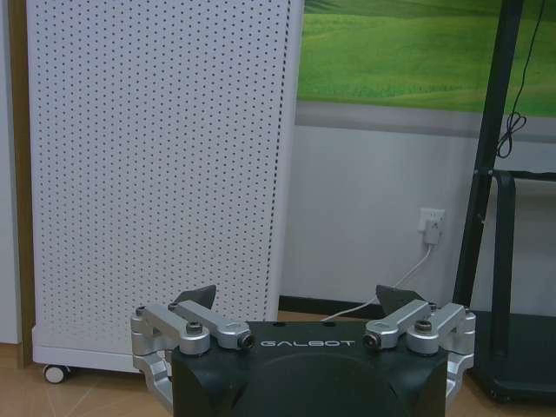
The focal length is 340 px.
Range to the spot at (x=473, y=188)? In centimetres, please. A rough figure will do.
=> I'd estimate 108 centimetres.
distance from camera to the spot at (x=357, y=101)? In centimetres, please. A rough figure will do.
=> Maybe 118 centimetres.
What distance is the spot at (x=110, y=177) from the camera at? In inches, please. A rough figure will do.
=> 28 inches.
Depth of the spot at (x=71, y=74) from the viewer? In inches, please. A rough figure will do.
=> The depth is 27 inches.
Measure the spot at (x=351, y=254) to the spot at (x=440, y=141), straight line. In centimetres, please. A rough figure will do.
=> Close to 51 centimetres.
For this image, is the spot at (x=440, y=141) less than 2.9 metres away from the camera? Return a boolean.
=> True
